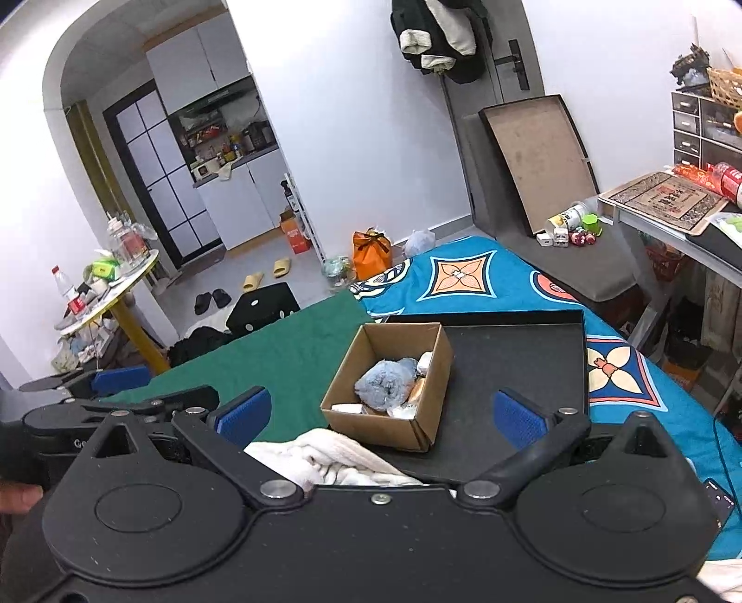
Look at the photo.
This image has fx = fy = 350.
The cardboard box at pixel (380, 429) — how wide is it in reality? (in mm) Looks like 176 mm.
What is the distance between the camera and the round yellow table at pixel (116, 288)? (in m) Its depth is about 0.979 m.
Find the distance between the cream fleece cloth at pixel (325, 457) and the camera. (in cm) Close to 43.6 cm.
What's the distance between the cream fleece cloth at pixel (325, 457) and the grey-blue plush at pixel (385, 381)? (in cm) About 15.6 cm, straight-line.
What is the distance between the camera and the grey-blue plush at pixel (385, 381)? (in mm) Its depth is about 535 mm.
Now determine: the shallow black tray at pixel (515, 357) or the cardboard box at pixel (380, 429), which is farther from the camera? I'd go with the shallow black tray.
